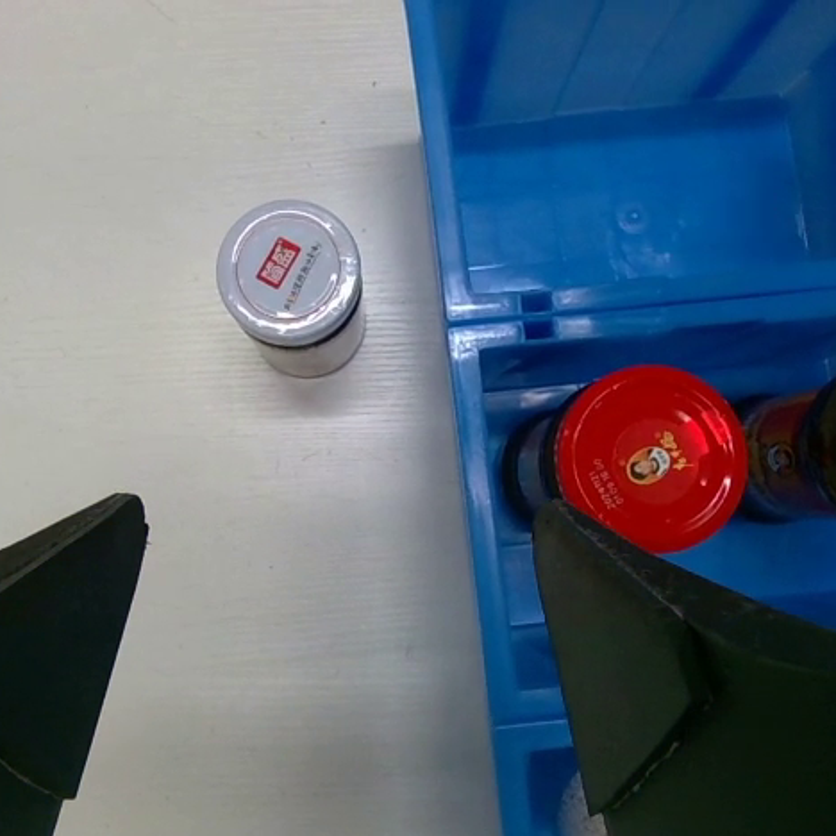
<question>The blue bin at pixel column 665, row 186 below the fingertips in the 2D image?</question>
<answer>No</answer>
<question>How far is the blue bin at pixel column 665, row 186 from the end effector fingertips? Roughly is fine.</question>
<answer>Approximately 335 mm</answer>
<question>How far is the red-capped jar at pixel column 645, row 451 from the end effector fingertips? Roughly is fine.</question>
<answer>Approximately 139 mm</answer>
